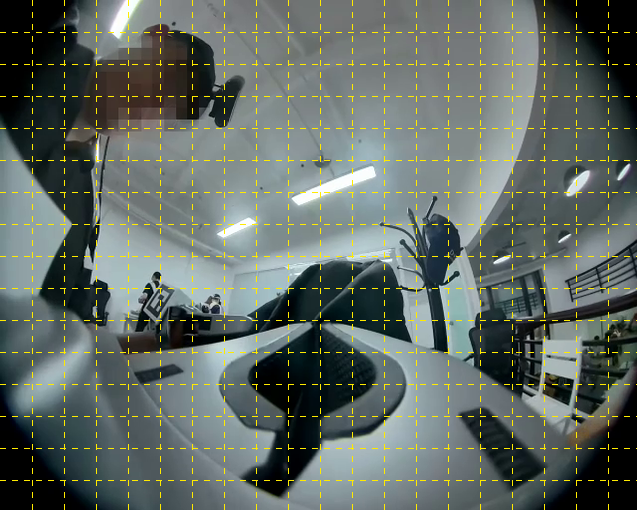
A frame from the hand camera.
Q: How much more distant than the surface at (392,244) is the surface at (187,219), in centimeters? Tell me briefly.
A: Roughly 74 centimetres.
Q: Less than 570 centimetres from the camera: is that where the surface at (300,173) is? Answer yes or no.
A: yes
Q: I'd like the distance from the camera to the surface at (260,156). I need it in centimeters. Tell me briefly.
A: Roughly 230 centimetres from the viewpoint.
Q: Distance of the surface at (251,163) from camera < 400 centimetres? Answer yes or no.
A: yes
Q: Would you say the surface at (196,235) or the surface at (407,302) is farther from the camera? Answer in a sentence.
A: The surface at (196,235) sits farther back.
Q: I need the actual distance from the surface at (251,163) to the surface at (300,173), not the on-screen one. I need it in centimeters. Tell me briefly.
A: Around 94 centimetres, point to point.
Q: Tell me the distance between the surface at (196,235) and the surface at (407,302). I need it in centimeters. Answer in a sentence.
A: I'd say 505 centimetres.
